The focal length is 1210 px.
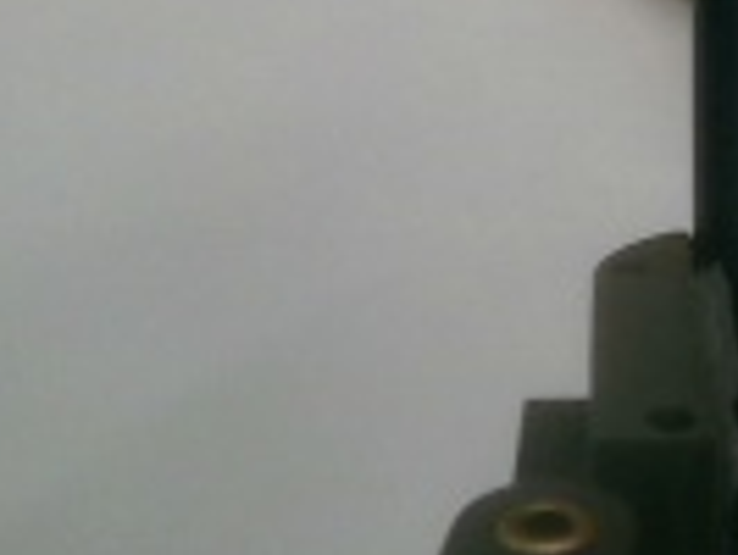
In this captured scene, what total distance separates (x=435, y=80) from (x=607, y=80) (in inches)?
1.72

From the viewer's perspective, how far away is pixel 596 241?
25.8 cm

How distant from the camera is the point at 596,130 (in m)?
0.282

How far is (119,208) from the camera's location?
9.94 inches

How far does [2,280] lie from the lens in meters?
0.237

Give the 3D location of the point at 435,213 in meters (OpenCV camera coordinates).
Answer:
(0.015, -0.014, 0.259)

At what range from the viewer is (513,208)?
0.262 m

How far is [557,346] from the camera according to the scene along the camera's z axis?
9.36 inches

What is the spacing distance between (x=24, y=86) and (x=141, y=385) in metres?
0.083

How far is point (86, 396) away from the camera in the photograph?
0.222 meters

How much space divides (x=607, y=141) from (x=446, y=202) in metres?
0.046

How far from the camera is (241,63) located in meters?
0.285

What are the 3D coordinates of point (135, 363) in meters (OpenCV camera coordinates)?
(-0.040, 0.015, 0.228)

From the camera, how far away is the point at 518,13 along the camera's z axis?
31.0 centimetres

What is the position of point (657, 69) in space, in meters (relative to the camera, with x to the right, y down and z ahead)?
(0.074, -0.053, 0.300)
